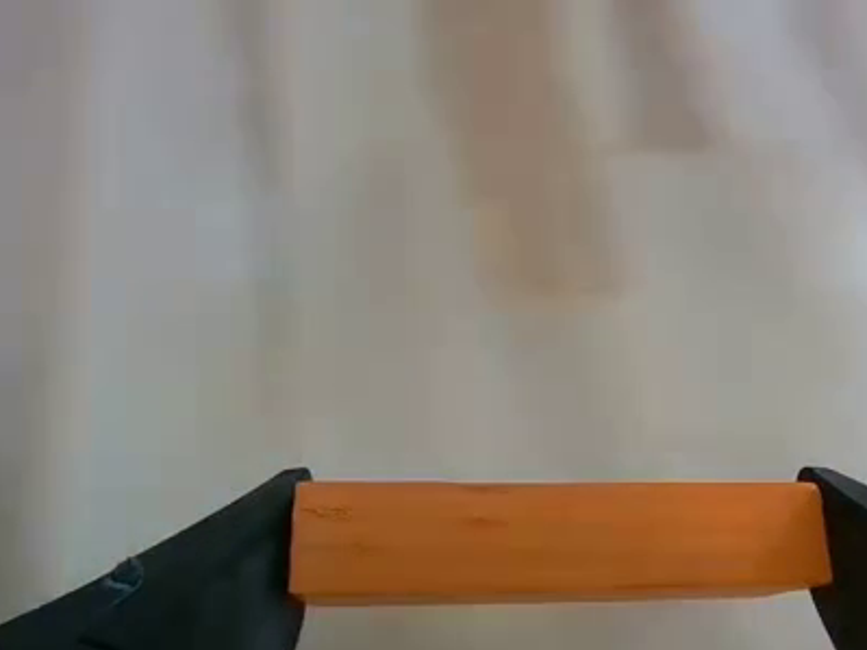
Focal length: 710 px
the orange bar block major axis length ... 71 millimetres
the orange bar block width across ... 15 millimetres
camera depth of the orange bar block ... 89 millimetres
